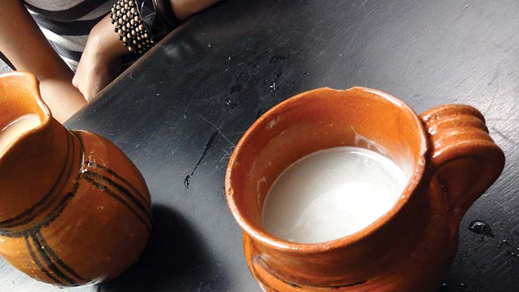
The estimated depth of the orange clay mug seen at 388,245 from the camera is 361 mm.
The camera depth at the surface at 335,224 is 400 mm.
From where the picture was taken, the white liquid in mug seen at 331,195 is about 413 mm away.
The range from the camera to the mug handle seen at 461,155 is 350 mm.
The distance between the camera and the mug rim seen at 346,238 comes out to 348 mm.
